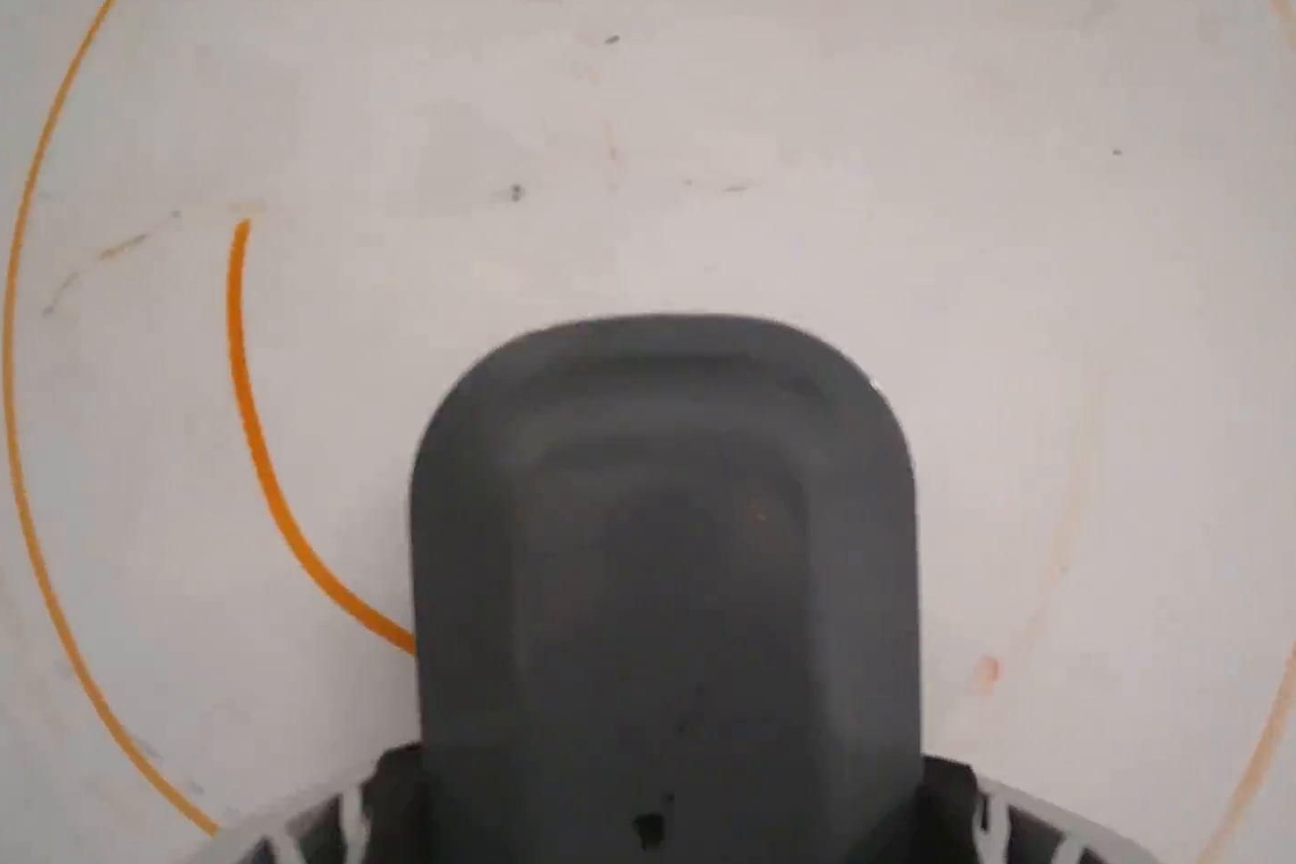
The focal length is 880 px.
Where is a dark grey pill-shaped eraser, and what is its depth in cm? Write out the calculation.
Position in the image: (660, 514)
Edge pixels: (428, 798), (918, 782)
Apparent span = √((918 - 428)² + (798 - 782)²) = 490 px
Real span ≈ 5.7 cm
Depth = focal length · real span / apparent span = 880 · 5.7 / 490 = 10.2 cm
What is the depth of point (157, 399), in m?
0.122
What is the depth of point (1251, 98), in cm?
11.7
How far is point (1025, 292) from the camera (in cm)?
12.0
